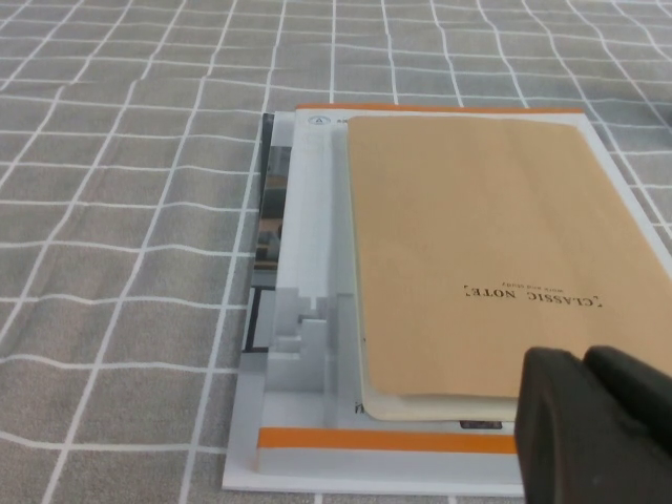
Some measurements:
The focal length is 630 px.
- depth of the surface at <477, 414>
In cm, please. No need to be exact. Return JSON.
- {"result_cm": 23}
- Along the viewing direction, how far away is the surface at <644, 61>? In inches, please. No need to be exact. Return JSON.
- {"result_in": 21}
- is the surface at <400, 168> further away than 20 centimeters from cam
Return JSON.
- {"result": true}
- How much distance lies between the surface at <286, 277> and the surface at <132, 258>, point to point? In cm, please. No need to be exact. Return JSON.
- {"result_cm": 9}
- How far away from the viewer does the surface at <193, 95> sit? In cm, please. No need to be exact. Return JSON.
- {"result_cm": 47}
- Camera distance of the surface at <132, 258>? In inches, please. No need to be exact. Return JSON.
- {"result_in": 13}
